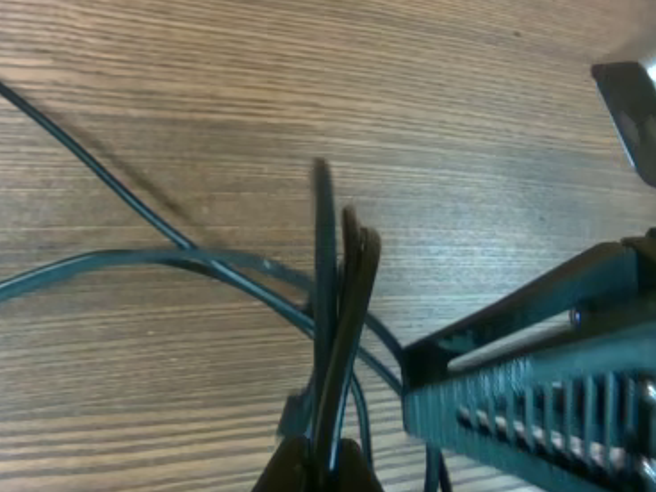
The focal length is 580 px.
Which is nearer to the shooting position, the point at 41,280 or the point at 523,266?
the point at 41,280

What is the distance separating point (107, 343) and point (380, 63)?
0.180 metres

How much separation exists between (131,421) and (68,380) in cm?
3.1

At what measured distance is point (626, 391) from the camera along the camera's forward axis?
0.454 ft

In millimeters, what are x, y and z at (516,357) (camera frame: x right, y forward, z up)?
(49, 151, -29)

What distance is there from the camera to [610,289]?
174 millimetres

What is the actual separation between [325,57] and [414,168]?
0.227 ft

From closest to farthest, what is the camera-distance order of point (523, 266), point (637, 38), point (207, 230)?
point (207, 230), point (523, 266), point (637, 38)

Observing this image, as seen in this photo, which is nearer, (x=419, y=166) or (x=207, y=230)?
(x=207, y=230)

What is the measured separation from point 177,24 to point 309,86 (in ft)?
0.207

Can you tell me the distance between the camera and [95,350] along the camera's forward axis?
232 mm

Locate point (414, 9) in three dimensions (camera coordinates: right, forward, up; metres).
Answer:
(0.043, 0.293, 0.118)

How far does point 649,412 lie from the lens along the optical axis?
136mm

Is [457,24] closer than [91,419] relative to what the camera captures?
No

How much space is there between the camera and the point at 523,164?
12.69 inches

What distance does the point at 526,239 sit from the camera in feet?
1.064

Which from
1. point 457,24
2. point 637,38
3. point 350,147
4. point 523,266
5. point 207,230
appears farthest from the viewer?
point 637,38

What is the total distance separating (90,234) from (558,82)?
10.42 inches

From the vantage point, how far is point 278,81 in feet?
0.865

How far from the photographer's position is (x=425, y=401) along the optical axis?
163 millimetres

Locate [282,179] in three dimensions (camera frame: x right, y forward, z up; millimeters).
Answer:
(-21, 265, 30)

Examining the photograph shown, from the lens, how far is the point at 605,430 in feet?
0.470
